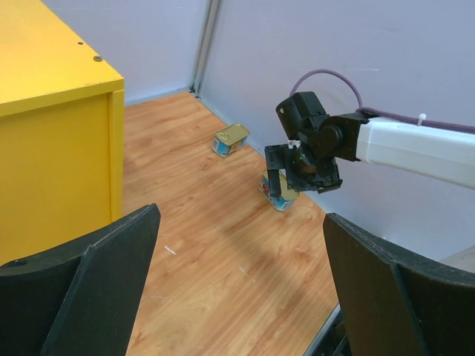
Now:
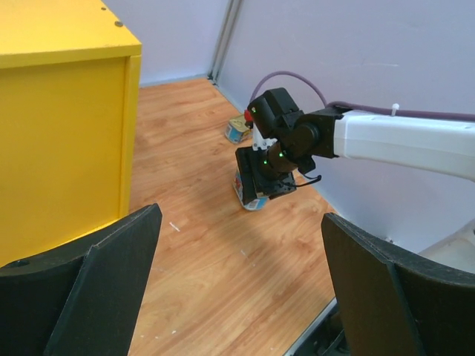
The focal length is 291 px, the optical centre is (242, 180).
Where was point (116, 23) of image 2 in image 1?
[95, 58]
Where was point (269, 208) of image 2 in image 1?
[263, 220]
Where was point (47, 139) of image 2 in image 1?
[32, 183]
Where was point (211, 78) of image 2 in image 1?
[193, 91]
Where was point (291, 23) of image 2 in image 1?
[269, 32]
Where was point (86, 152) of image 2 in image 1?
[73, 189]
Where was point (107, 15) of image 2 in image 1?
[84, 50]
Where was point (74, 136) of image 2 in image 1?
[60, 176]
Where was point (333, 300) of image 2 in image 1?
[337, 306]
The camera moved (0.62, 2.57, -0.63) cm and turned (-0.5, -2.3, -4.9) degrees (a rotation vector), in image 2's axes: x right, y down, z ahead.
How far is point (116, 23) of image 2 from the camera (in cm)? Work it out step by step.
Same point in image 1: (95, 58)
Lens distortion: small
Without the rotation = (95, 58) rotated by (0.5, 2.3, 4.9) degrees = (120, 46)
Disparity in y = 46 - 23 = 23 px
Pixels from centre = 46 - 180 = -134 px
Depth = (focal length * move down - pixels from centre * move ahead) / disparity = (291 * 2.57 - (-134) * (-0.63)) / 23 = (747.87 - 84.42) / 23 = 663.45 / 23 = 28.8 cm
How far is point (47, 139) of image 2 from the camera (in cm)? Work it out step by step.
Same point in image 1: (32, 183)
Lens distortion: small
Without the rotation = (32, 183) rotated by (0.5, 2.3, 4.9) degrees = (50, 163)
Disparity in y = 163 - 139 = 24 px
Pixels from centre = 163 - 180 = -17 px
Depth = (focal length * move down - pixels from centre * move ahead) / disparity = (291 * 2.57 - (-17) * (-0.63)) / 24 = (747.87 - 10.71) / 24 = 737.16 / 24 = 30.7 cm
